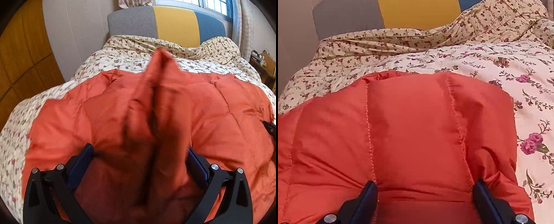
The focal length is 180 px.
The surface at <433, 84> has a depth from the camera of 157 mm.
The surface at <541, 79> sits 211 mm from the camera.
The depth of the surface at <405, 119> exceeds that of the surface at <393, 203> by 35 mm.
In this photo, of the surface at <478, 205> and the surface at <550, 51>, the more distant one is the surface at <550, 51>.
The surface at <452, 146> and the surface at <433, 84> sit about 62 mm from each other.
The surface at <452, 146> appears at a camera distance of 120 mm.
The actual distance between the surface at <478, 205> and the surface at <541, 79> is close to 222 mm.
